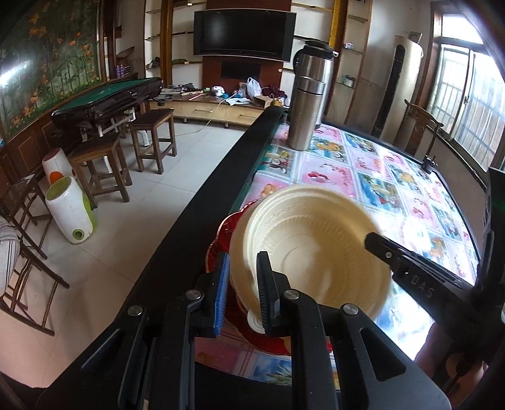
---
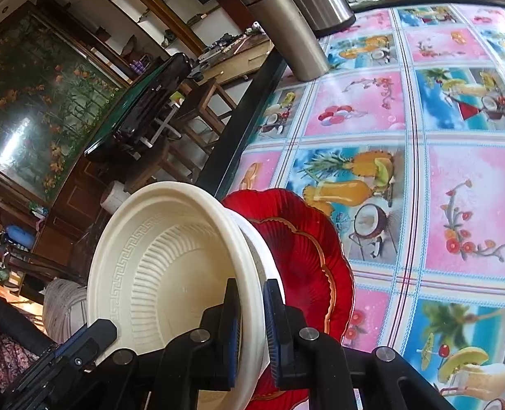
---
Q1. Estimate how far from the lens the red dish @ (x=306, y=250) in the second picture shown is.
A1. about 0.20 m

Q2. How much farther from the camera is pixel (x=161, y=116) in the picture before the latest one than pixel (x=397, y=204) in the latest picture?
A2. 1.16 m

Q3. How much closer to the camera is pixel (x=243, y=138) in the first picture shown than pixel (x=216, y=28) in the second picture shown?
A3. 1.83 m

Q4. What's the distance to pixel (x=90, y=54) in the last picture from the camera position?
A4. about 2.30 m

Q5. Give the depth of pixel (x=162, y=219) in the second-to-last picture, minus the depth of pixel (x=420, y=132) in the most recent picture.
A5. 1.02 m

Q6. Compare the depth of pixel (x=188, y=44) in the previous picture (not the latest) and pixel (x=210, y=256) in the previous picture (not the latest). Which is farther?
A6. pixel (x=188, y=44) in the previous picture (not the latest)

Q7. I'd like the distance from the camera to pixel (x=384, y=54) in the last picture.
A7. about 0.30 m

